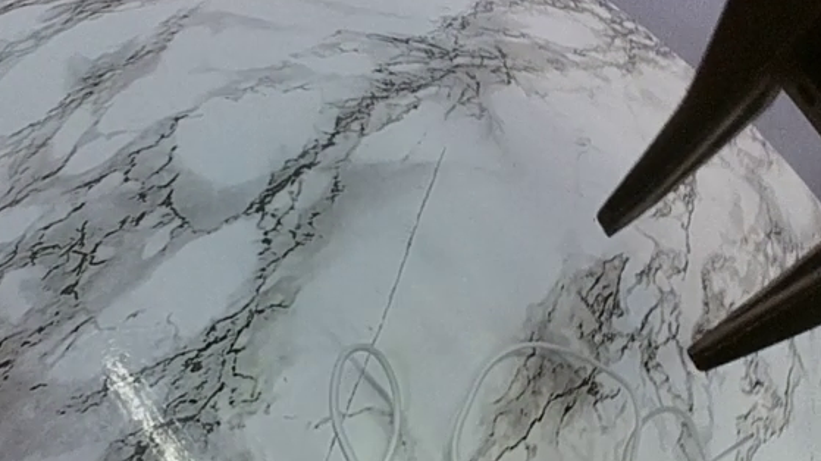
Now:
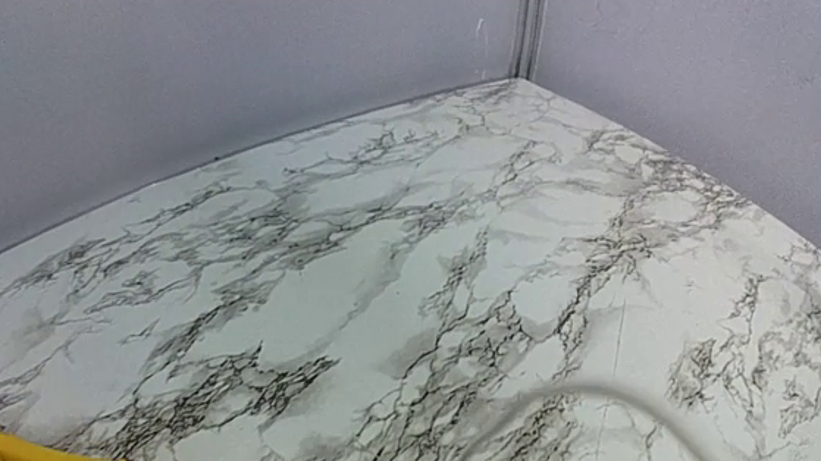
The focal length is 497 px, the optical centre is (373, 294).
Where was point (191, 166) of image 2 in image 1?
out of view
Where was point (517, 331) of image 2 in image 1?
[159, 203]
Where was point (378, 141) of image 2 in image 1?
out of view
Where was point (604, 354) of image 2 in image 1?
[364, 270]
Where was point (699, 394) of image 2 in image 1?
[590, 383]
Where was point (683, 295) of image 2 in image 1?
[569, 160]
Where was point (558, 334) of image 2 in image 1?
[259, 214]
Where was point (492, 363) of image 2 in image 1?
[71, 285]
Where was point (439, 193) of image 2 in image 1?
out of view
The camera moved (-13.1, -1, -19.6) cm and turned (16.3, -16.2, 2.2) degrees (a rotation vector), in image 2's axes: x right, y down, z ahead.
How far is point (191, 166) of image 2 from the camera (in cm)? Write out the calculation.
Same point in image 1: out of view, so can't triangulate
Estimated depth ~ 54.9 cm
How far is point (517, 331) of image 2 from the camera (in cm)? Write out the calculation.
Same point in image 1: (159, 203)
Lens distortion: too large to triangulate
Estimated depth ~ 35.5 cm
